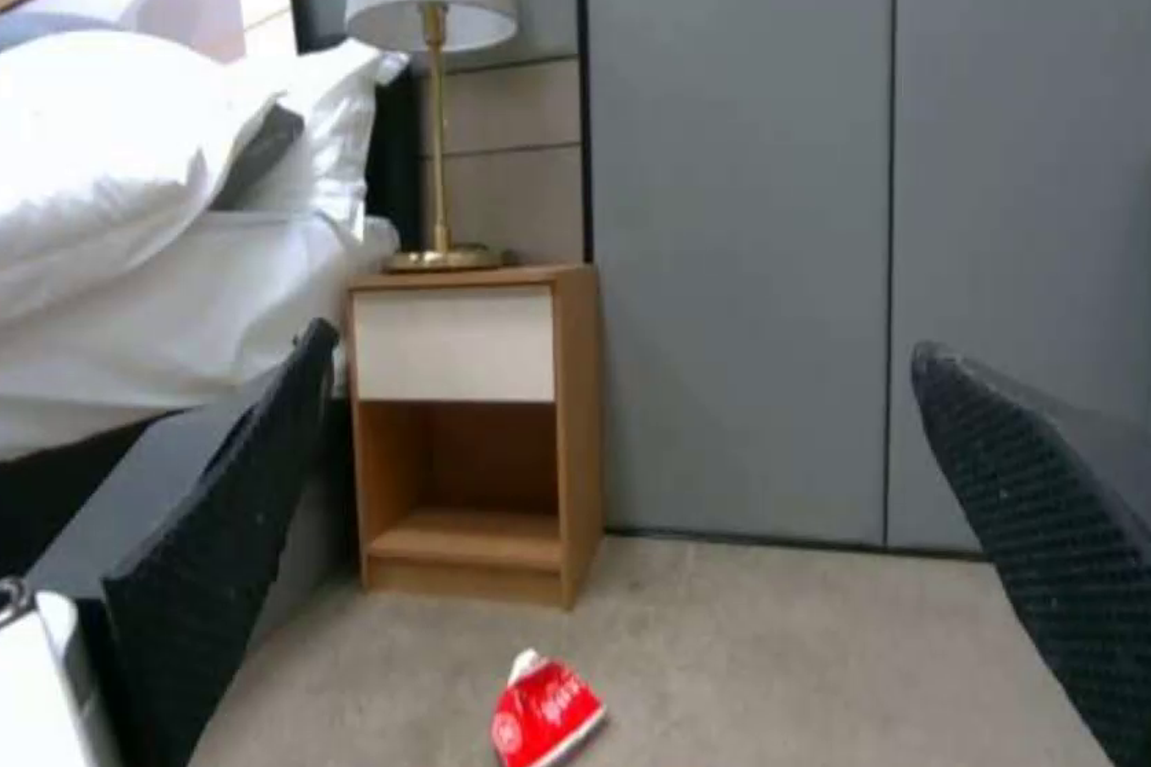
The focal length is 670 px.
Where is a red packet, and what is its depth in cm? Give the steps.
Pixel: (547, 711)
Edge pixels: (498, 751), (575, 673)
Apparent span = sqrt((575 - 498)^2 + (751 - 673)^2) = 110 px
True span: about 13.4 cm
Depth = focal length * true span / apparent span = 670 * 13.4 / 110 = 81.6 cm
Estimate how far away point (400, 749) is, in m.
0.772
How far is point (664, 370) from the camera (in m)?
1.319
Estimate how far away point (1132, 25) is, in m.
1.043
